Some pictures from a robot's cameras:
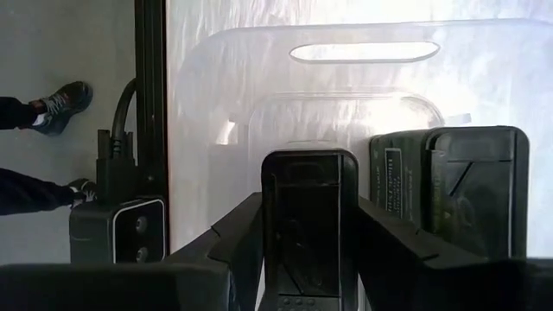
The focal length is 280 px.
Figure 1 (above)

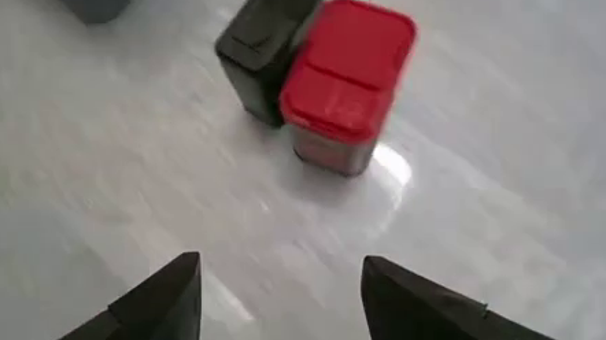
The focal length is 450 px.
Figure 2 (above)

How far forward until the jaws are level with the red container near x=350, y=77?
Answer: 0.115 m
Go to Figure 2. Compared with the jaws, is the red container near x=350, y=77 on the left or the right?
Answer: right
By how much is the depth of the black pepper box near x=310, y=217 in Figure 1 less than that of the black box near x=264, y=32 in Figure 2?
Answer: 0.127 m
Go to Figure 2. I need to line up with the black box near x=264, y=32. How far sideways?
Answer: 0.001 m to the left
